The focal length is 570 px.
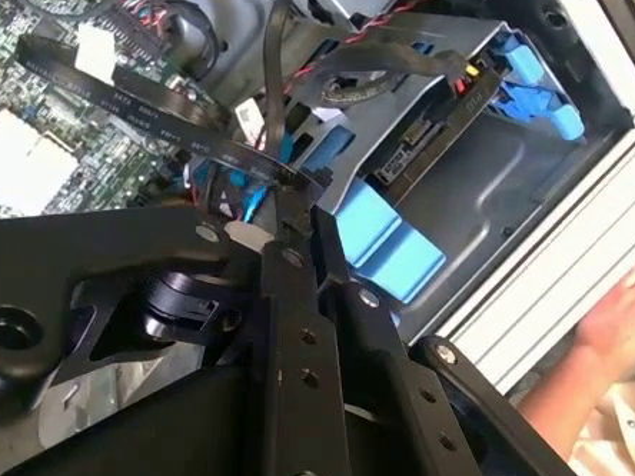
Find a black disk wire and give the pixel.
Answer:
[163, 105]

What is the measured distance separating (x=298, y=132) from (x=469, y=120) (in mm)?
88

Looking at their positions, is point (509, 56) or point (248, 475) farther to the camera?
point (509, 56)

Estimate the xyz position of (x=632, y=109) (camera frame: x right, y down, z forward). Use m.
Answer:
(0.116, -0.048, 0.218)

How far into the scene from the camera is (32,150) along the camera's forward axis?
0.28 metres

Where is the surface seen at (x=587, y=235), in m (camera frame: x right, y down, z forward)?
(0.221, -0.002, 0.481)

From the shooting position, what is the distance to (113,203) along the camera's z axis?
0.31m

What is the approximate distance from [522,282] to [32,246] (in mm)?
452

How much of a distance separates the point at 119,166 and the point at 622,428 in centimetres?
72.4

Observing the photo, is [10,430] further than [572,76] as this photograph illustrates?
No

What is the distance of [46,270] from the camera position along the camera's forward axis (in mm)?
78

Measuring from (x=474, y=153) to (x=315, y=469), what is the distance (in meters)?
0.24

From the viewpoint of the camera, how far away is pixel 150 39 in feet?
0.91

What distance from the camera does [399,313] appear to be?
0.771 ft

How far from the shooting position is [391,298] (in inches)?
9.14

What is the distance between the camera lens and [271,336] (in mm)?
88

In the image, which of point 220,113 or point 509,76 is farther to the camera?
point 220,113

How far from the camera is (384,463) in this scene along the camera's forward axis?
0.08 metres
